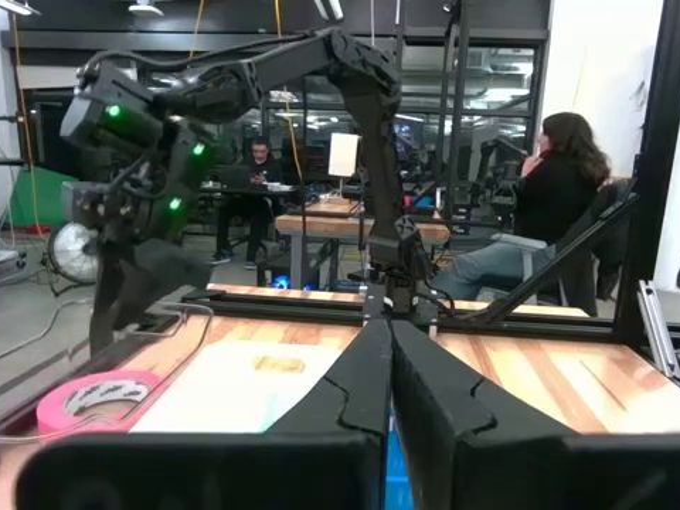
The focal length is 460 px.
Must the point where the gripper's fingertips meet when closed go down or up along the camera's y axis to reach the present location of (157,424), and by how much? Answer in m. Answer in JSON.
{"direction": "down", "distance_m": 0.106}

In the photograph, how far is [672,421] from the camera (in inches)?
20.08

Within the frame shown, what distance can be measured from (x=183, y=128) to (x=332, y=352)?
269 millimetres

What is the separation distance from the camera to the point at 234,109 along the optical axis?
0.47 metres

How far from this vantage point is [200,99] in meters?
0.45

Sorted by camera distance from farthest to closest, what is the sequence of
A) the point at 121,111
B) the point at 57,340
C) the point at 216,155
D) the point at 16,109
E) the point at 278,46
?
the point at 16,109 > the point at 57,340 > the point at 278,46 > the point at 216,155 > the point at 121,111

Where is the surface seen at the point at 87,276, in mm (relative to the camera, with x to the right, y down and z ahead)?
(-1925, 167, 3510)

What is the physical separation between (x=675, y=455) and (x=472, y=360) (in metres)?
0.66

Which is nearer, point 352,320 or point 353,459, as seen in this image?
point 353,459

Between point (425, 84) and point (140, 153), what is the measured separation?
13.763 ft

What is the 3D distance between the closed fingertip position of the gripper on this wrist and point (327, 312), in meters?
0.69

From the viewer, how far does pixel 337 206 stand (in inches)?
94.56

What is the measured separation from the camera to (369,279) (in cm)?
80.2

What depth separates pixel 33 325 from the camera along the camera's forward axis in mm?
2975

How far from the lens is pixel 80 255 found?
3.51 m

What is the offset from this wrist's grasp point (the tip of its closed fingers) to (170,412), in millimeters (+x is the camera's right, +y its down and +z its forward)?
(-147, 105, 256)

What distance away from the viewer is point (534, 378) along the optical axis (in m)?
0.61

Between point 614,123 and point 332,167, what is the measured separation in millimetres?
2499

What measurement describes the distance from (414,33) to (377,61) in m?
4.06

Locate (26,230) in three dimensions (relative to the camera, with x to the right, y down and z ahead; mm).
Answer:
(-3170, -251, 4659)

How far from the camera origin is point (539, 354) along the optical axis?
68.2 cm

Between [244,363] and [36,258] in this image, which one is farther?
[36,258]

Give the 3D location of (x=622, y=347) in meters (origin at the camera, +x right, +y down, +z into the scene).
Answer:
(0.460, 0.151, 0.730)

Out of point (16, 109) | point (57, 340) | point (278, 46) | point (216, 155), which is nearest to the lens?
point (216, 155)

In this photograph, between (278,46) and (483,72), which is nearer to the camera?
(278,46)

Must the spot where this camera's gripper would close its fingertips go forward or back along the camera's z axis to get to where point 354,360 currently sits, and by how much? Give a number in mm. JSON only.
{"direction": "back", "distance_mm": 28}

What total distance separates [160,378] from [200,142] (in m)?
0.27
